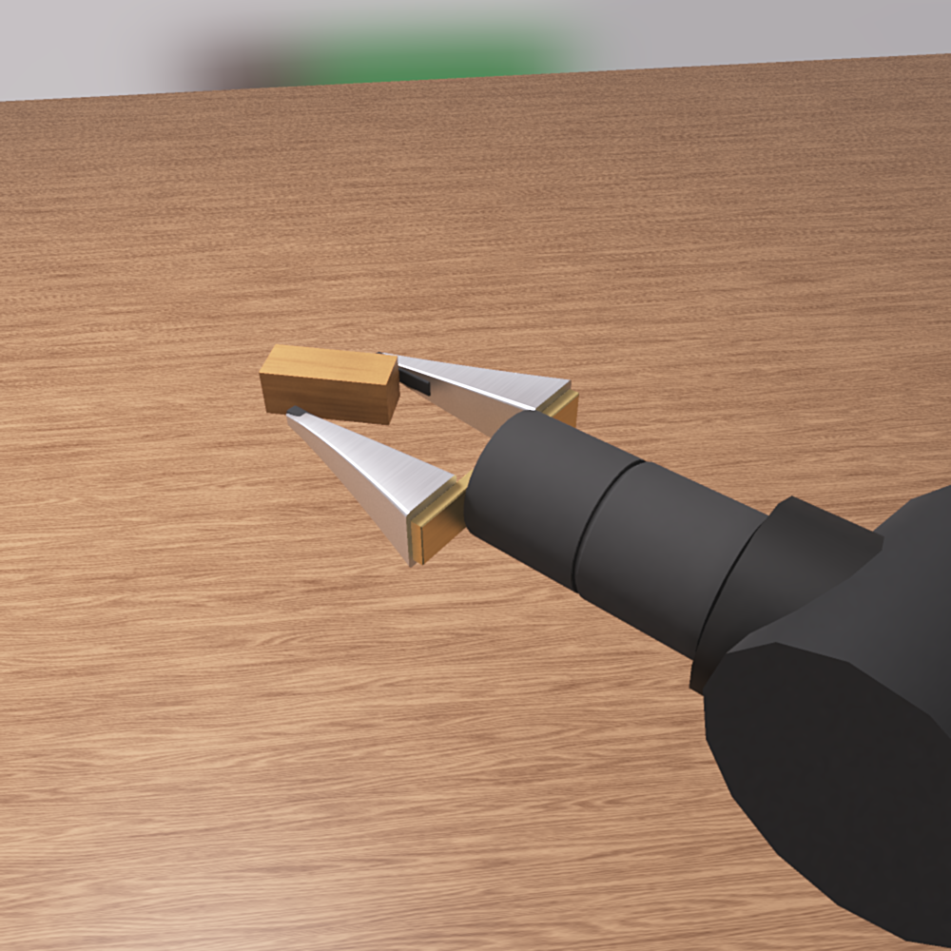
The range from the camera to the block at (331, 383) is 416 millimetres.
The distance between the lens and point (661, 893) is 1159 millimetres.
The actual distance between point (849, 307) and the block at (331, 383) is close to 2251 millimetres.
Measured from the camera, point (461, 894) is 1165 millimetres away.
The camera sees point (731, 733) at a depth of 302 millimetres.
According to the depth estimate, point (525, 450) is 351 millimetres from the camera.
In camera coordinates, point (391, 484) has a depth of 358 millimetres.
